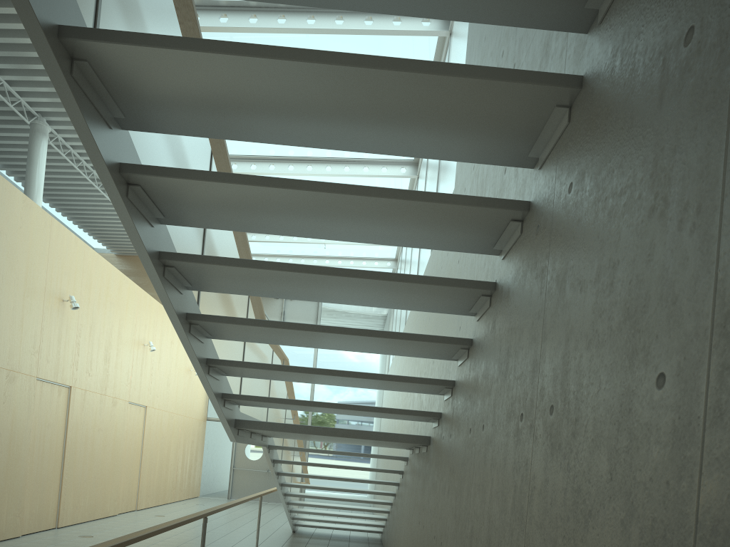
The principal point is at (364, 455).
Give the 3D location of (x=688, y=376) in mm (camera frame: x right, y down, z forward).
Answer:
(555, -134, 1040)

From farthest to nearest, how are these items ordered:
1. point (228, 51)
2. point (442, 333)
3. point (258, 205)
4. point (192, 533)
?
1. point (192, 533)
2. point (442, 333)
3. point (258, 205)
4. point (228, 51)

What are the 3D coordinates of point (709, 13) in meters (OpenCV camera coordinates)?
(0.61, -0.78, 1.07)

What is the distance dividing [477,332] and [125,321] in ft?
28.8

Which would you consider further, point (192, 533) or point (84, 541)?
point (192, 533)

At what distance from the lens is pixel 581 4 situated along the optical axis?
5.39 ft

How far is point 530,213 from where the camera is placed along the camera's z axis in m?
2.21

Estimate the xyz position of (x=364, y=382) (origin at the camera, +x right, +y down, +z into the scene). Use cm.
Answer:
(0, -46, 386)

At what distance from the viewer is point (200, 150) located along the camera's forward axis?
325cm

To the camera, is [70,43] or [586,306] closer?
[586,306]

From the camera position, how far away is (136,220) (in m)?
2.41

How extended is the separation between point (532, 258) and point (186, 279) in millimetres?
1706

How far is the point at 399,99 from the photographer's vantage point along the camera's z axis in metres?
1.88

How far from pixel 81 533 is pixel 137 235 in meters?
6.99

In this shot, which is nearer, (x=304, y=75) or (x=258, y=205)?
(x=304, y=75)

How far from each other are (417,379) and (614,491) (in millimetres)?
2459

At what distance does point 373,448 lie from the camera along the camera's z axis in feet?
54.1

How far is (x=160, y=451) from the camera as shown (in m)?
12.8

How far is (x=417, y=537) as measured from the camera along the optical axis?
498 cm

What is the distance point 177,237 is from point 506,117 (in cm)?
175

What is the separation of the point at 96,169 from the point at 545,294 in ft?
5.29

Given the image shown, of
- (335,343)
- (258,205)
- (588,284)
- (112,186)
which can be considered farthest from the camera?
(335,343)

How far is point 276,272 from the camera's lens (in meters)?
2.73
